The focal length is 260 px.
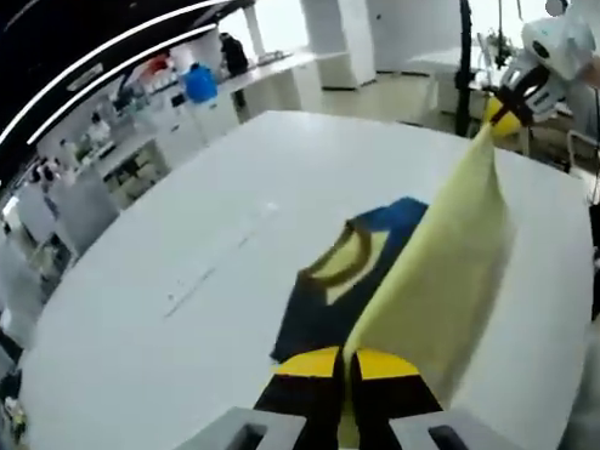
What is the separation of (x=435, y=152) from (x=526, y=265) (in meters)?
0.344

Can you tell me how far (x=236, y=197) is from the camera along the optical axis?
23.15 inches

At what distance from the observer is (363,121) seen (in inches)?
28.46

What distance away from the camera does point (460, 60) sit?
542 millimetres

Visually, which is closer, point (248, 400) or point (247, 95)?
point (248, 400)

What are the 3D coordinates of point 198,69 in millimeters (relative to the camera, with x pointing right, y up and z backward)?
(-1052, 1501, -2051)

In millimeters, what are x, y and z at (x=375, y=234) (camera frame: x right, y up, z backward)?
(115, -14, -379)

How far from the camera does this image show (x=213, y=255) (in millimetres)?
463

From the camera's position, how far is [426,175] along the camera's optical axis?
1.517 ft

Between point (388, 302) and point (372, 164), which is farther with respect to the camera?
point (372, 164)

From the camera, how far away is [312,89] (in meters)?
2.846

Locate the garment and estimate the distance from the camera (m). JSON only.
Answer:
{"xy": [322, 301], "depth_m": 0.324}

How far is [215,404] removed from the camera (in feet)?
0.845

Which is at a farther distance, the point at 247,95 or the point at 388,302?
the point at 247,95

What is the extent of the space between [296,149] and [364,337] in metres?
0.627

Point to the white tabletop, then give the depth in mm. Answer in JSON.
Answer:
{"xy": [152, 355], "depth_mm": 335}

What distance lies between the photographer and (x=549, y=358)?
6.29 inches

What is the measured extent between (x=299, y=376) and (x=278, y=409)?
2.1 centimetres

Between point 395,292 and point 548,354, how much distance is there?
0.264 metres
